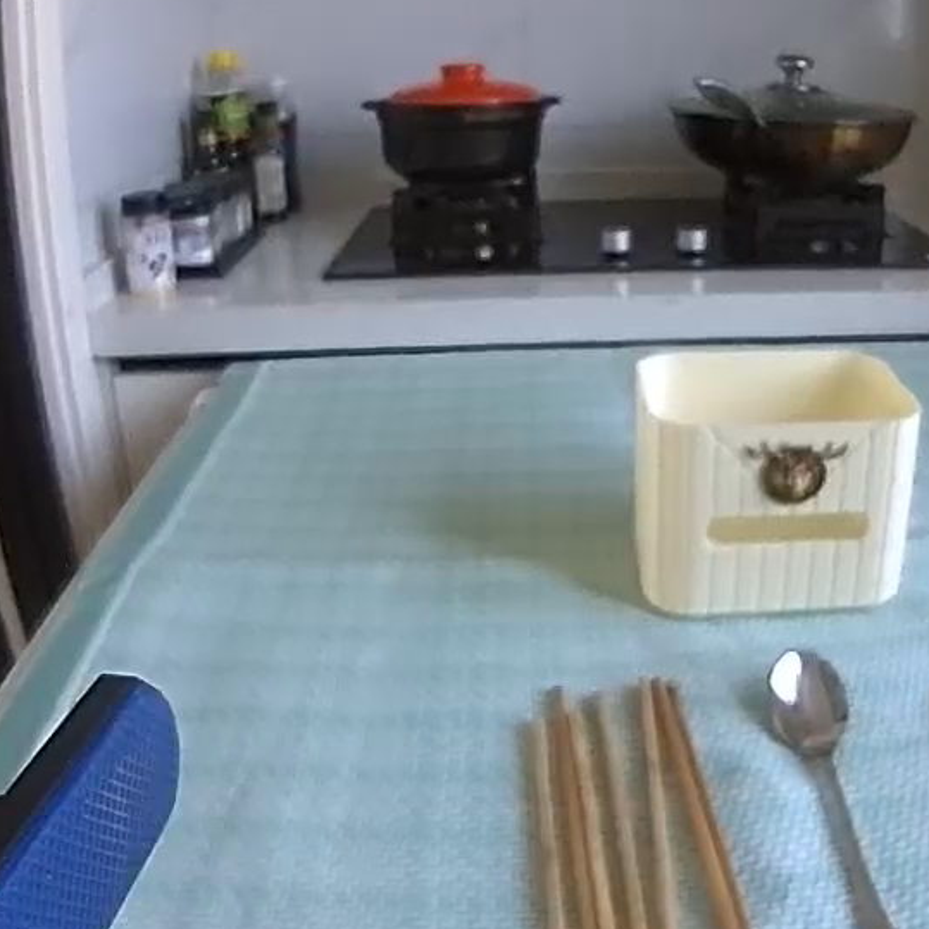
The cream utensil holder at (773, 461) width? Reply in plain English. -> Around 15.8 cm across.
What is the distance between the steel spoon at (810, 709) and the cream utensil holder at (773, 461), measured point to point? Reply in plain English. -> Somewhere around 14.1 cm.
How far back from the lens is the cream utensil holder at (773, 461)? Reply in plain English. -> That's 58.1 cm.
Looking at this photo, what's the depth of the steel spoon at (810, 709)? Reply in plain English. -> Maybe 50.6 cm.
